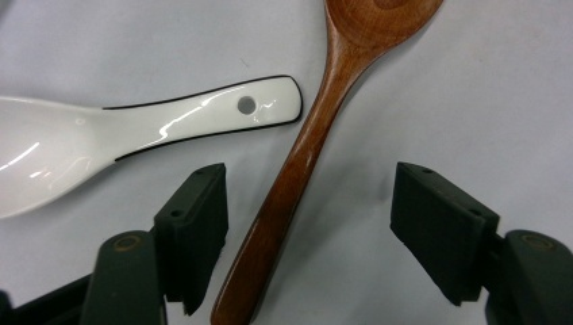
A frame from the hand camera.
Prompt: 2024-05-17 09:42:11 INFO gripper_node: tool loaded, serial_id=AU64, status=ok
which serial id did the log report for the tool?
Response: The log reported serial id AU64.

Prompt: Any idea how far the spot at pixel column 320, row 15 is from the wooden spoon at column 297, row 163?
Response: 2.1 inches

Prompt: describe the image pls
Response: A glossy brown wooden spoon and a white ceramic spoon with dark edging lie on a pale surface, with dark gripper fingers on either side at the bottom.

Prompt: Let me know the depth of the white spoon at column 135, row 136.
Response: 4.0 inches

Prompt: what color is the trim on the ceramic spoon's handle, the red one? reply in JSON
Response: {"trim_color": "black", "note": "the trim is not red"}

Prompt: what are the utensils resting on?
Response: a plain whitish surface

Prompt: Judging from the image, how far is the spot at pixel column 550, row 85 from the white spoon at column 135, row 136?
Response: 5.9 inches

